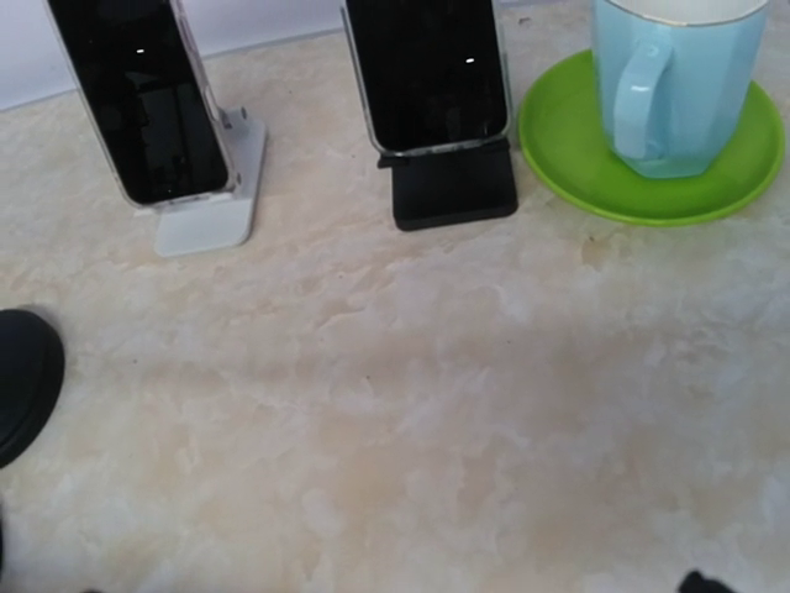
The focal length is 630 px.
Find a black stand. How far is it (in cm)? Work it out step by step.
Position in the image: (462, 185)
Edge pixels: (393, 194), (513, 176)
Apparent size = √((513 − 393)² + (194 − 176)²) = 121 px
True size ≈ 6.9 cm
Distance from the camera = focal length × true size ÷ apparent size = 630 × 6.9 ÷ 121 = 35.9 cm
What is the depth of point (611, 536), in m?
0.243
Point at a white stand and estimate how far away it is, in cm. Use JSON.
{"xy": [212, 222], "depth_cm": 38.5}
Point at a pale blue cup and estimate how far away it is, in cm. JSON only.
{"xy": [673, 79], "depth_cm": 24.9}
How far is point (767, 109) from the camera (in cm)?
32.4
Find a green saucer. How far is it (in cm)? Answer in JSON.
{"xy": [563, 141], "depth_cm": 35.5}
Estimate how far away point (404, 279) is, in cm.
33.7
